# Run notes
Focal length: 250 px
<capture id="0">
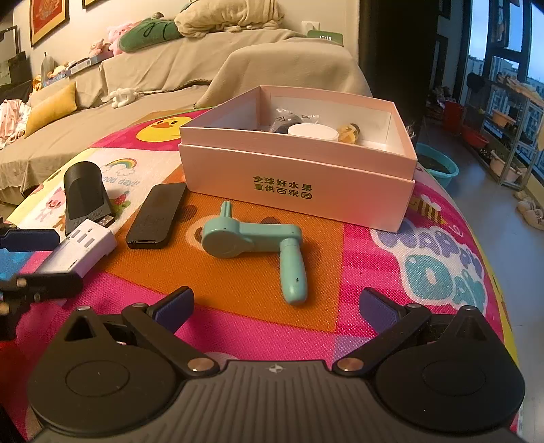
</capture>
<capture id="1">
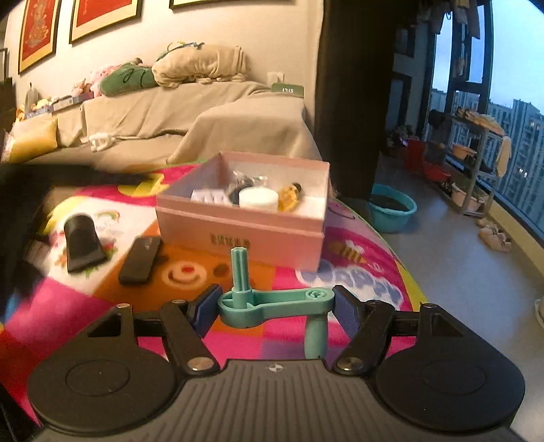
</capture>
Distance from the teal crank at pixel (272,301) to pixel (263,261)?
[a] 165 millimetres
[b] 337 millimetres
a
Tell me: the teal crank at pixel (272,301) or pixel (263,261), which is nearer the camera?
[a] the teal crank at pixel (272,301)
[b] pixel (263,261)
a
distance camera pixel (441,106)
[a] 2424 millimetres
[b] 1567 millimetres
a
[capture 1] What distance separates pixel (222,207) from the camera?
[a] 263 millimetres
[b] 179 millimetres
a
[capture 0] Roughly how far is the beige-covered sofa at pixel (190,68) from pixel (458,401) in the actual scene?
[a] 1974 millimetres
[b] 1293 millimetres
b
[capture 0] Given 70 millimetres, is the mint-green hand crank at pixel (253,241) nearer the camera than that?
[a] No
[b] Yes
a
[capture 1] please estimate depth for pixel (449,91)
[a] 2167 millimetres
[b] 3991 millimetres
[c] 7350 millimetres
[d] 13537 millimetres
a
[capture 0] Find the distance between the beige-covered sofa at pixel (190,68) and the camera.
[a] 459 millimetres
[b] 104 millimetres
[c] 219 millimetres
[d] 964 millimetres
d
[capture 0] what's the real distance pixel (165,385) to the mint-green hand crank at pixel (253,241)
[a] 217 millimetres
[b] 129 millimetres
b
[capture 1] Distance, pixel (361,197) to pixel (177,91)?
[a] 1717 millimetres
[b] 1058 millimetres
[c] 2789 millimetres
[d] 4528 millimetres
b
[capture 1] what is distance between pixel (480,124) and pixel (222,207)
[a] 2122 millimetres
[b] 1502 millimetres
a
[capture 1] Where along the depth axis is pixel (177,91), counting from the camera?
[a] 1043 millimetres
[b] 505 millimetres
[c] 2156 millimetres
a
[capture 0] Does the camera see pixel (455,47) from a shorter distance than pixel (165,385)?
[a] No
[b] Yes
a
